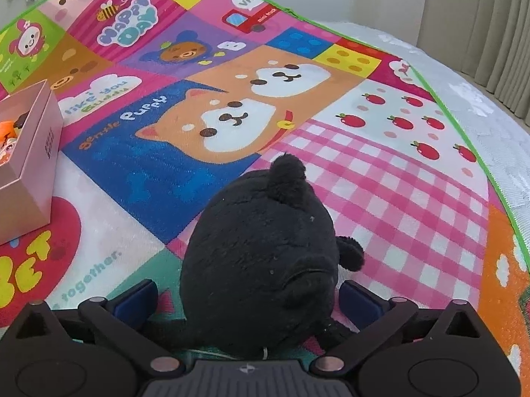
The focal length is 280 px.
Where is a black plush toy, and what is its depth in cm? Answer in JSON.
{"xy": [265, 253], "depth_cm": 9.2}
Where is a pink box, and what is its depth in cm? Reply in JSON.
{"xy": [9, 192], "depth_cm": 14.7}
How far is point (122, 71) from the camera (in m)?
0.40
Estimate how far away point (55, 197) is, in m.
0.20
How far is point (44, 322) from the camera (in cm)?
6.3
